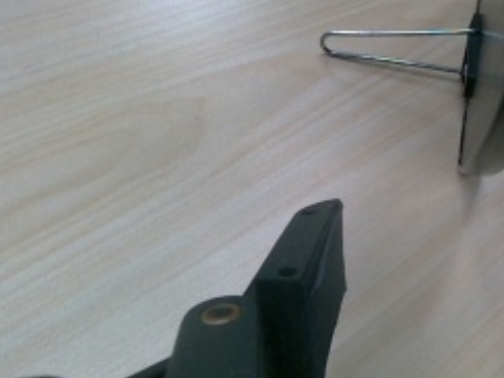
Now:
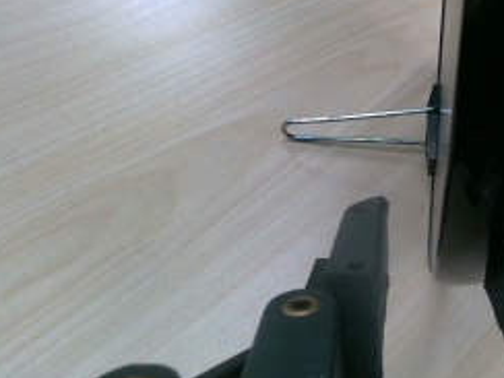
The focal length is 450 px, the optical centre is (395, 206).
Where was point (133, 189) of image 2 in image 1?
[161, 112]
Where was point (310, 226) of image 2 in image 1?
[342, 169]
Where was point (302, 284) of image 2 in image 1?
hidden
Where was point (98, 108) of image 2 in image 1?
[129, 28]
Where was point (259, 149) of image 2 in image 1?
[293, 88]
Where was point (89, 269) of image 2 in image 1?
[111, 188]
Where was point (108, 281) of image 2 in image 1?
[130, 202]
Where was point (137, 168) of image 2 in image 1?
[166, 92]
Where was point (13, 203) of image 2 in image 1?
[35, 113]
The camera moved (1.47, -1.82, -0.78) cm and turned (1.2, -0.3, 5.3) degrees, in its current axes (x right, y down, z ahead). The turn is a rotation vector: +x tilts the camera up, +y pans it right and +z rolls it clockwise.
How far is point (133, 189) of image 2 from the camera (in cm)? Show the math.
In image 1: (161, 112)
Lens distortion: small
With the camera's turn undone = (161, 112) rotated by (-1.2, 0.3, -5.3) degrees = (158, 144)
Parallax in y = 144 - 189 = -45 px
Pixels from centre = 144 - 206 = -62 px
Depth = (focal length × move down - pixels from centre × move ahead) / parallax = (450 × (-1.82) - (-62) × (-0.78)) / (-45) = (-819 - 48.36) / (-45) = -867.36 / (-45) = 19.3 cm
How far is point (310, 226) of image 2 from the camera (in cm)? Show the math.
In image 1: (342, 169)
Lens distortion: small
With the camera's turn undone = (342, 169) rotated by (-1.2, 0.3, -5.3) degrees = (342, 183)
Parallax in y = 183 - 226 = -43 px
Pixels from centre = 183 - 206 = -23 px
Depth = (focal length × move down - pixels from centre × move ahead) / parallax = (450 × (-1.82) - (-23) × (-0.78)) / (-43) = (-819 - 17.94) / (-43) = -836.94 / (-43) = 19.5 cm
